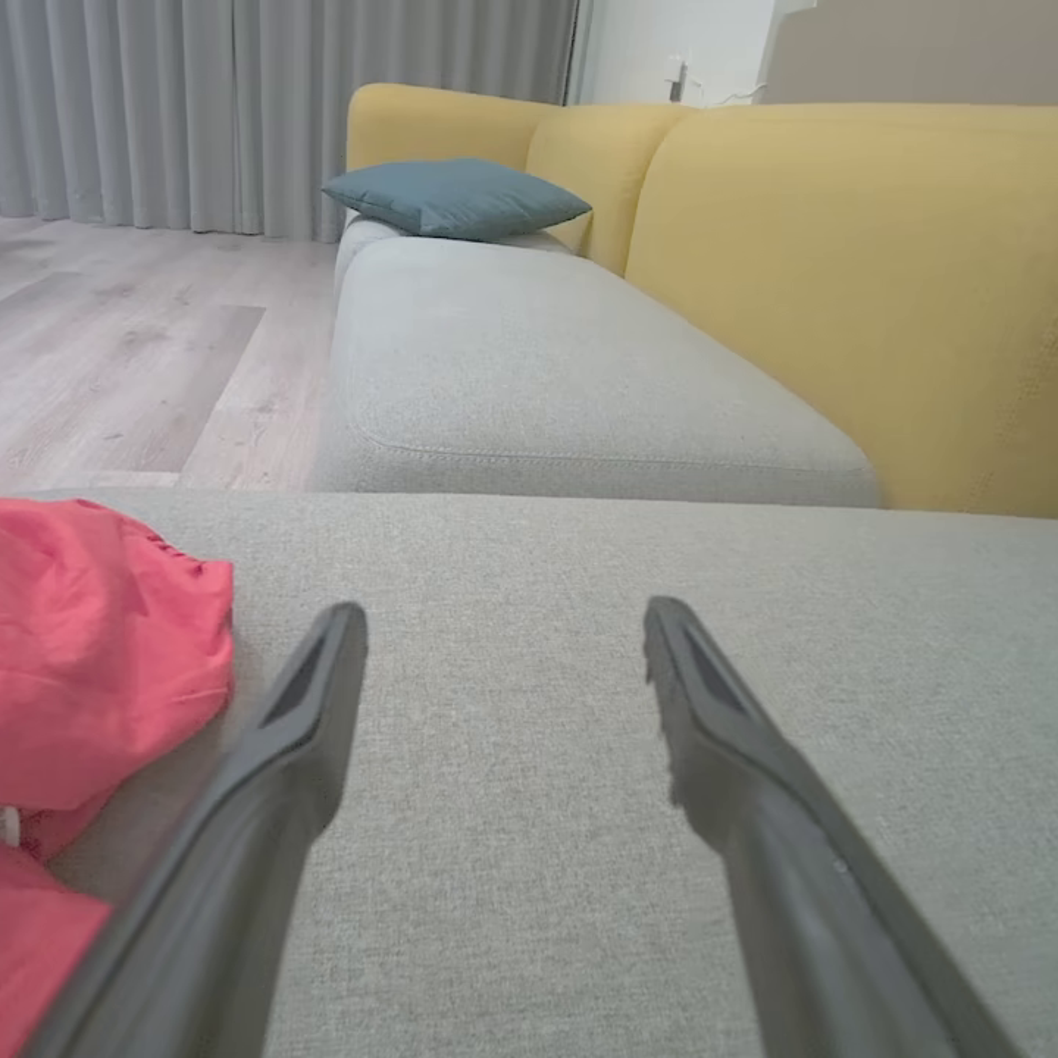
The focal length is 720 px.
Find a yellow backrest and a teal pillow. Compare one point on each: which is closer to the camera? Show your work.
Yellow backrest: at (1019, 276), depth ≈ 62.4 cm
Teal pillow: at (463, 196), depth ≈ 158.8 cm
Compare the depths: 62.4 < 158.8
Answer: yellow backrest
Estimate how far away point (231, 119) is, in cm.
313.0
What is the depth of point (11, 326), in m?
1.818
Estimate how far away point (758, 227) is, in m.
1.055
